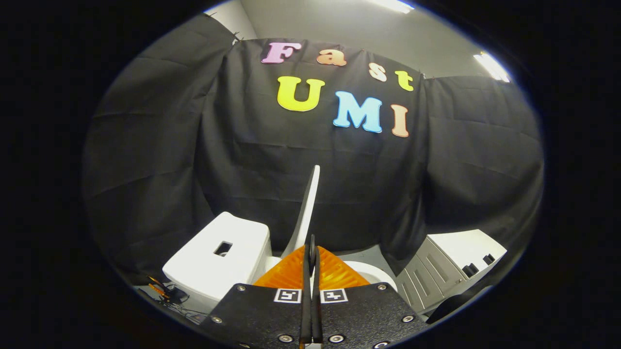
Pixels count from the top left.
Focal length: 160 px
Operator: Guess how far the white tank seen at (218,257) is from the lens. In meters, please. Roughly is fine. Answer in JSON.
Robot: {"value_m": 0.28}
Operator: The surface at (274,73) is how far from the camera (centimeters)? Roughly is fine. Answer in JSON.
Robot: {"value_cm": 88}
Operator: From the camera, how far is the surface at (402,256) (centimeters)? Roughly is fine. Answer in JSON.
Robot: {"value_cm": 114}
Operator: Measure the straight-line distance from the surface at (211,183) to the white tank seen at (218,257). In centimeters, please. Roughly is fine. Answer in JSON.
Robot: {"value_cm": 77}
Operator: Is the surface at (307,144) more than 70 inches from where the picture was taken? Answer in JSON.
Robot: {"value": false}
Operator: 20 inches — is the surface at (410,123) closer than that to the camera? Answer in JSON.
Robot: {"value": false}
